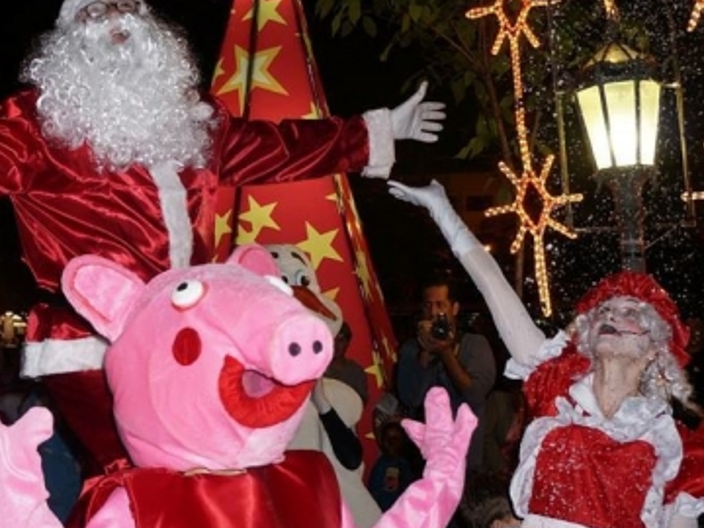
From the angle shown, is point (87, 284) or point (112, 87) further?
point (112, 87)

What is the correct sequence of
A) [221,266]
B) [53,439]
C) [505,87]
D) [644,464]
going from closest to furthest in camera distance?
1. [221,266]
2. [644,464]
3. [53,439]
4. [505,87]

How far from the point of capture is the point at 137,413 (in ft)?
9.51

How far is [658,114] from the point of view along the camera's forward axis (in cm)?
562

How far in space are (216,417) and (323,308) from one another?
204 centimetres

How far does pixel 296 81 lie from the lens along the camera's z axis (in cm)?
878

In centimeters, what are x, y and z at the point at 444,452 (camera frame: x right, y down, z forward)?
(24, 48, 337)

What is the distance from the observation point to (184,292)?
2861mm

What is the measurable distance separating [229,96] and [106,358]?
596 centimetres

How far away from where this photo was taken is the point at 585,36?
707 cm

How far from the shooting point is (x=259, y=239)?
853cm

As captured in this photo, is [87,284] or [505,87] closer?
[87,284]

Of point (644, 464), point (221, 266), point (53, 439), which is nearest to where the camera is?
point (221, 266)

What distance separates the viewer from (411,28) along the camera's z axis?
739cm

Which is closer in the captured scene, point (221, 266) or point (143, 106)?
point (221, 266)

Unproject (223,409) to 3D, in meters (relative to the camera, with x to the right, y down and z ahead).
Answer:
(-0.28, 0.31, 2.81)

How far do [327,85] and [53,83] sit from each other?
18.3 metres

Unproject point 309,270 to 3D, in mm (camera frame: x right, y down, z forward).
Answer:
(-173, 28, 5363)

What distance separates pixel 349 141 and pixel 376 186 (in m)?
21.6

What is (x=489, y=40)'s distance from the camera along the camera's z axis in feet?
24.5

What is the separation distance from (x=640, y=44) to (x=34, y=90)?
3481 millimetres

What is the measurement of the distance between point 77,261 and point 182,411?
20.6 inches

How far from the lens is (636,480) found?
12.8ft
